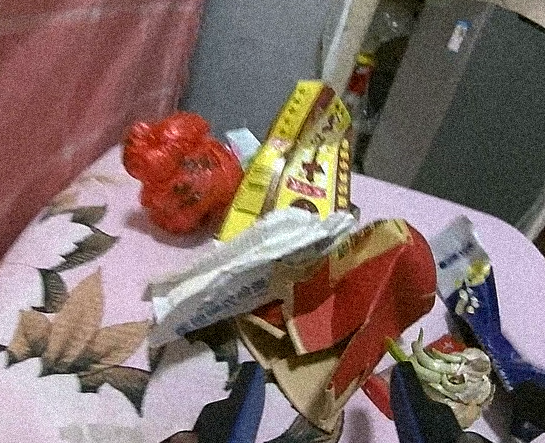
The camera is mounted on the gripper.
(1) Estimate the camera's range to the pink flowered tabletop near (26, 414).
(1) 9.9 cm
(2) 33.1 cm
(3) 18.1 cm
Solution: (1) 9.9 cm
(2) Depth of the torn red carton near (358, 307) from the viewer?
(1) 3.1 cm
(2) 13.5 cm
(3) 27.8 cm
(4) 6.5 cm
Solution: (2) 13.5 cm
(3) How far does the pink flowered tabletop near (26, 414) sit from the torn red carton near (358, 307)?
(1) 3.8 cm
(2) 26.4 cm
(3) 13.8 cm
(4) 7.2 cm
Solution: (3) 13.8 cm
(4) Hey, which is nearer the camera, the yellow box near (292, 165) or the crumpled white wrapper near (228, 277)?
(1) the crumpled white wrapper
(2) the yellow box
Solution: (1) the crumpled white wrapper
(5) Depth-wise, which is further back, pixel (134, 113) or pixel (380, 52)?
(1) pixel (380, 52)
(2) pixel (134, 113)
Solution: (1) pixel (380, 52)
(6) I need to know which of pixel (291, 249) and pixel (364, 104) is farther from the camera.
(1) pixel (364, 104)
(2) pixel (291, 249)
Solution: (1) pixel (364, 104)
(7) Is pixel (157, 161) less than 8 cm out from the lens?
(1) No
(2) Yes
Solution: (1) No
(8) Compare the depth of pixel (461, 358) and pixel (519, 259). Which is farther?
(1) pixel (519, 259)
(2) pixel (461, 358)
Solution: (1) pixel (519, 259)
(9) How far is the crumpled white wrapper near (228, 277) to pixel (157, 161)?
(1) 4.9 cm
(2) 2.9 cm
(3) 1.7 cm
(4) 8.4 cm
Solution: (4) 8.4 cm
